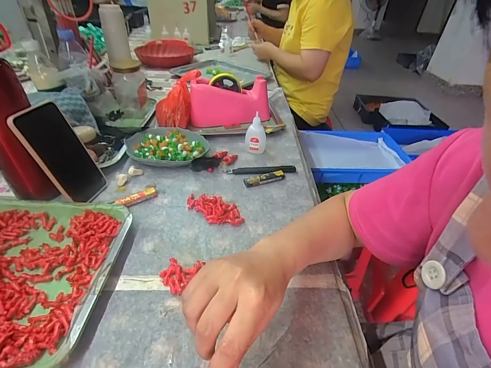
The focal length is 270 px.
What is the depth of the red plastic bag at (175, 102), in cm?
64.8
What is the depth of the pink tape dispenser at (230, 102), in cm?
69.0
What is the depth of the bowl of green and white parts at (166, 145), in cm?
57.7
